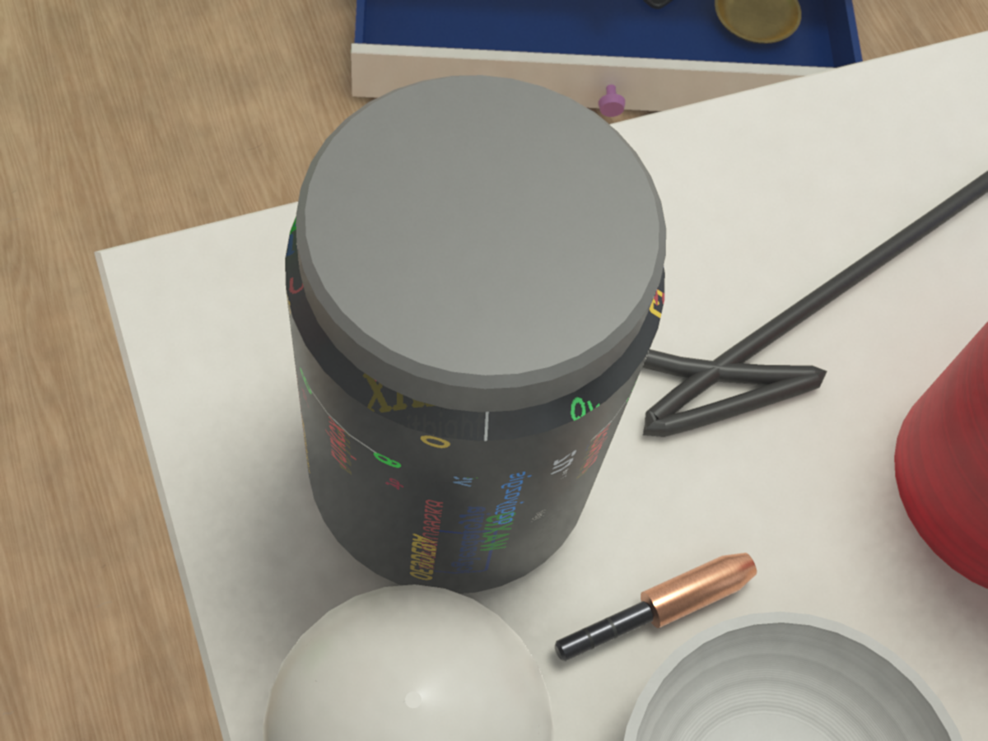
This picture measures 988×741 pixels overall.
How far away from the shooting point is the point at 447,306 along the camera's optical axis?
25.7 cm

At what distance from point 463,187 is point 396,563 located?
0.122 meters

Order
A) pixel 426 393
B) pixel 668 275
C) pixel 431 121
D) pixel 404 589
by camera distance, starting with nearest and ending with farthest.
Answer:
1. pixel 426 393
2. pixel 431 121
3. pixel 404 589
4. pixel 668 275

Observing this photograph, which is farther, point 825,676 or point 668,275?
point 668,275

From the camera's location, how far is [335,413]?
285 mm

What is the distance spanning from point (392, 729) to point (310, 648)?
0.105 ft

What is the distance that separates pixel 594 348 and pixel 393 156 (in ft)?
0.200

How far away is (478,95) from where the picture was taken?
0.925ft

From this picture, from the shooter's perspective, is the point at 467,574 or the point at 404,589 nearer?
the point at 404,589

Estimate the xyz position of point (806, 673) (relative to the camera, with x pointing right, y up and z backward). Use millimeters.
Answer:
(87, -84, -356)

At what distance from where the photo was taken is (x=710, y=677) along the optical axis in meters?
0.352

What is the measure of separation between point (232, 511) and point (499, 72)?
96.7cm

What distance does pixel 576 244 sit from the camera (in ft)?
0.874

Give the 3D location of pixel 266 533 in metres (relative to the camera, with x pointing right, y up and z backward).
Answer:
(-0.067, -0.048, -0.373)

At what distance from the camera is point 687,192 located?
17.37 inches

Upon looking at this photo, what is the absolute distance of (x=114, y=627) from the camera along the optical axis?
3.467 feet

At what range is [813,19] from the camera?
1408 millimetres
